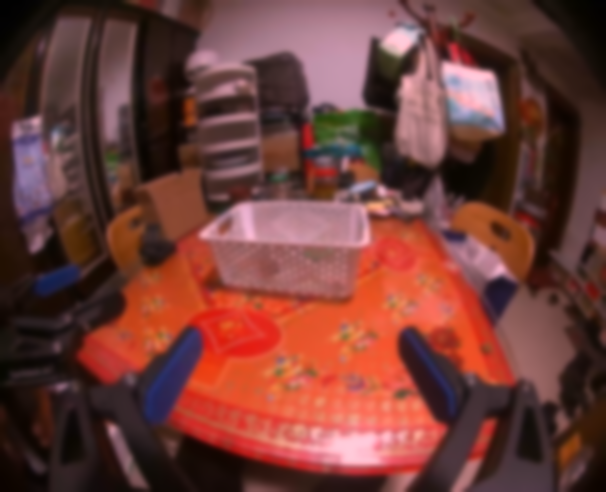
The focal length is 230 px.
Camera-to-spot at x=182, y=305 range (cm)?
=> around 42.5 cm
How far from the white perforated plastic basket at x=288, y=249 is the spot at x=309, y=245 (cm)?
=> around 3.6 cm
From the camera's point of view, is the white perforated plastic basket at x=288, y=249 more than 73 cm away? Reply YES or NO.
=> NO
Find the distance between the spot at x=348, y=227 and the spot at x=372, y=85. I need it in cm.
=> around 79.8 cm
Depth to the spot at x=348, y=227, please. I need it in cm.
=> around 53.4 cm
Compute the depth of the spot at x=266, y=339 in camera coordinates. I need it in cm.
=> around 35.4 cm
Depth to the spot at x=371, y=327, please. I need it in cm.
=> around 36.3 cm
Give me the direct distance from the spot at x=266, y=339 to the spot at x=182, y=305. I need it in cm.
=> around 20.1 cm
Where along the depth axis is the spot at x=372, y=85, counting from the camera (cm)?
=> around 80.2 cm
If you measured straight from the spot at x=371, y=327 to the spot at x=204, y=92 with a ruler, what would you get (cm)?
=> around 90.2 cm
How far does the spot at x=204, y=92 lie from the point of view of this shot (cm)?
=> around 63.3 cm
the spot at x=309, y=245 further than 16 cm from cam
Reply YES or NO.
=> YES
